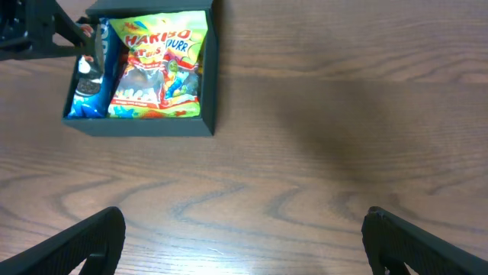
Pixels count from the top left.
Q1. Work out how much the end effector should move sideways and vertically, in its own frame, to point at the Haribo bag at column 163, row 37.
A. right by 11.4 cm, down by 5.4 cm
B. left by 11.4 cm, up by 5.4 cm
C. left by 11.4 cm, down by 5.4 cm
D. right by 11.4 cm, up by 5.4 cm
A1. B. left by 11.4 cm, up by 5.4 cm

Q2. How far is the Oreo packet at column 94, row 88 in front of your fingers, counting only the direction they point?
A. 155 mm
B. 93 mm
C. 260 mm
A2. C. 260 mm

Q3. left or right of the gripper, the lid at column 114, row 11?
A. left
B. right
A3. A. left

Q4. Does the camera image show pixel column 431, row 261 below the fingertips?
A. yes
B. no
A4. A. yes

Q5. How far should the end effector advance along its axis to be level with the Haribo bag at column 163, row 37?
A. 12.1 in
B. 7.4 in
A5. A. 12.1 in

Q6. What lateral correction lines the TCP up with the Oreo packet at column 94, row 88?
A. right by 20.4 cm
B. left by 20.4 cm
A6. B. left by 20.4 cm

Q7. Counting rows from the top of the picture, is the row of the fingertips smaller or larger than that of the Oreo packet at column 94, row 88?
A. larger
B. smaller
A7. A. larger

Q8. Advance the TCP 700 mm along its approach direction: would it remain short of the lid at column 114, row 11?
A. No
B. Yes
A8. A. No

